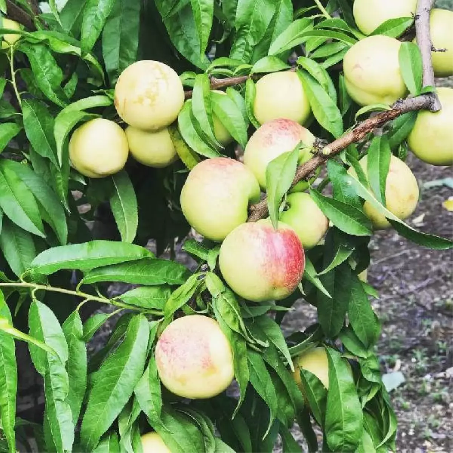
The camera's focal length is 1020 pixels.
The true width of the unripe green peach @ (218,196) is 0.066 metres.
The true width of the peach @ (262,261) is 0.067 metres.
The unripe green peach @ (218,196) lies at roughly 0.820 metres from the camera.
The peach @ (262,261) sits 0.791 metres from the camera.
